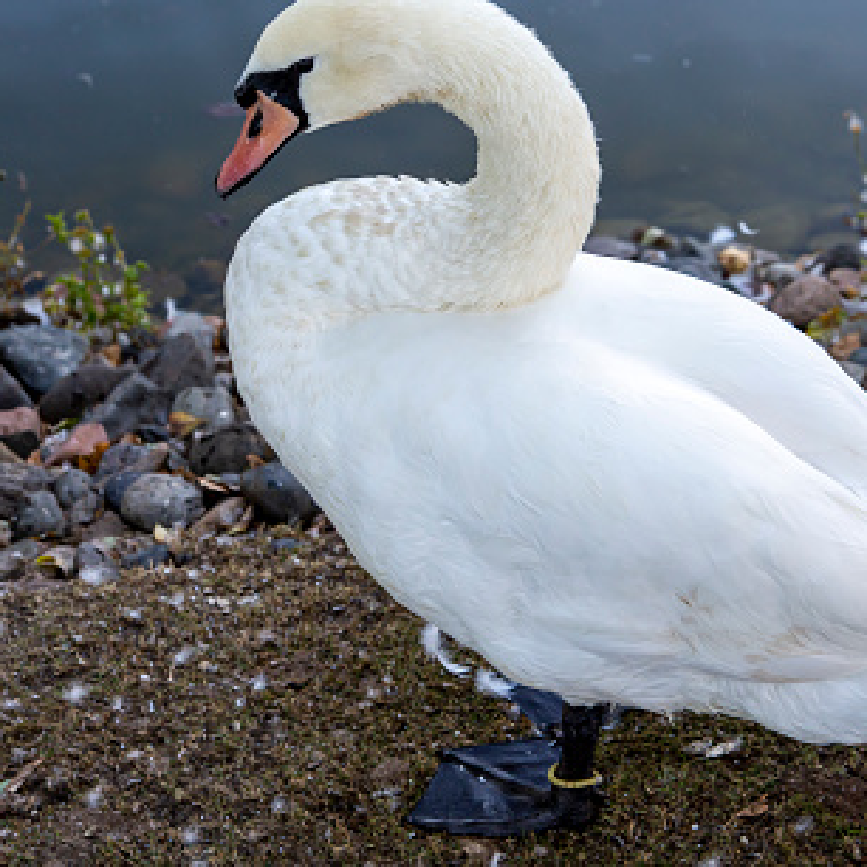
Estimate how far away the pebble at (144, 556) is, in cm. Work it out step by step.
Endpoints: (124, 564), (169, 549)
Physical size ≈ 14.7 cm
Size in the image = √((169 − 124)² + (564 − 549)²) = 47 px
Focal length ≈ 1410 px
Distance = focal length × physical size / size in the image = 1410 × 14.7 / 47 = 441.0 cm
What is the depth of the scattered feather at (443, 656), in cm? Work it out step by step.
Endpoints: (423, 627), (464, 678)
Physical size ≈ 17.8 cm
Size in the image = √((464 − 423)² + (678 − 627)²) = 65 px
Distance = focal length × physical size / size in the image = 1410 × 17.8 / 65 = 386.1 cm
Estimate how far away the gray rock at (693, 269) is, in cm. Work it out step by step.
Endpoints: (663, 263), (724, 282)
Physical size ≈ 28.5 cm
Size in the image = √((724 − 663)² + (282 − 263)²) = 64 px
Distance = focal length × physical size / size in the image = 1410 × 28.5 / 64 = 627.9 cm
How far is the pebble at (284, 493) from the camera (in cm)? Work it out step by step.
Endpoints: (256, 465), (307, 525)
Physical size ≈ 25.6 cm
Size in the image = √((307 − 256)² + (525 − 465)²) = 79 px
Distance = focal length × physical size / size in the image = 1410 × 25.6 / 79 = 456.9 cm
